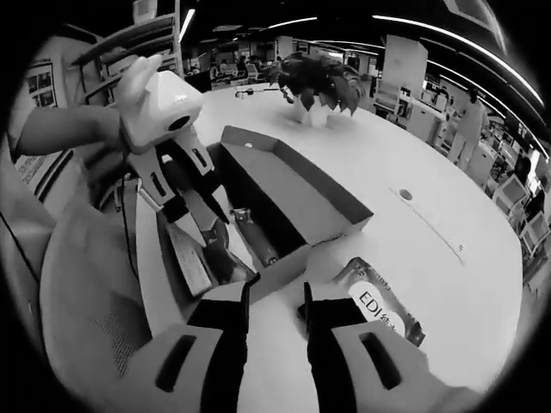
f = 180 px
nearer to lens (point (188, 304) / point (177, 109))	point (177, 109)
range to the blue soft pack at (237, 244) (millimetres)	228
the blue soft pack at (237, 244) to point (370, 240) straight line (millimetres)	229
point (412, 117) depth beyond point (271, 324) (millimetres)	1825
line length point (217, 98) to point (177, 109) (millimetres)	1211
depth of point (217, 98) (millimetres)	1071
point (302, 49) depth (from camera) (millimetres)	4454
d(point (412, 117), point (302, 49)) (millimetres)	4725
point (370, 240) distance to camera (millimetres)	291
